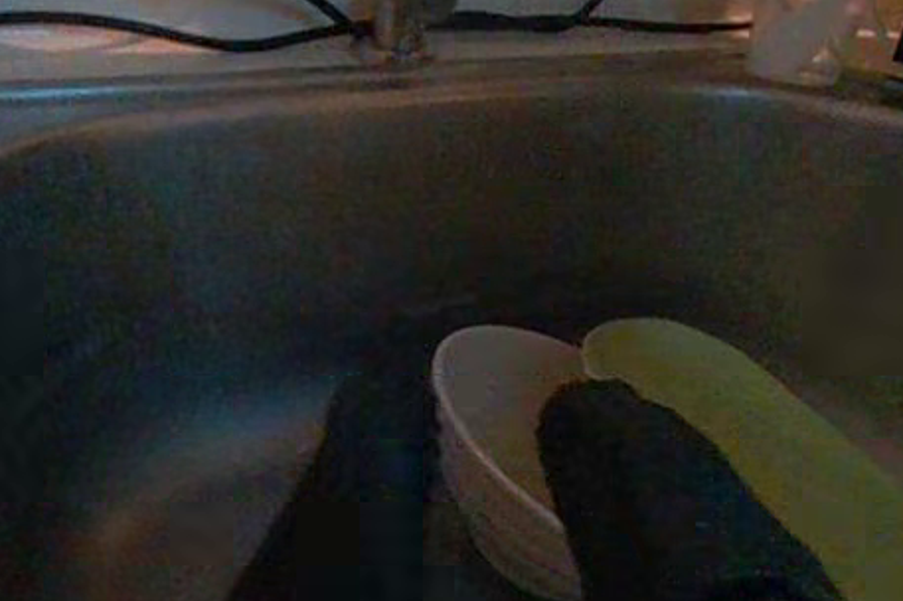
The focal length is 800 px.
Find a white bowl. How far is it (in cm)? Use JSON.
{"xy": [494, 374], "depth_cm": 35.2}
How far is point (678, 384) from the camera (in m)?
0.392
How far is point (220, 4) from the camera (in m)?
0.376
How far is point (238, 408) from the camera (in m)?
0.374
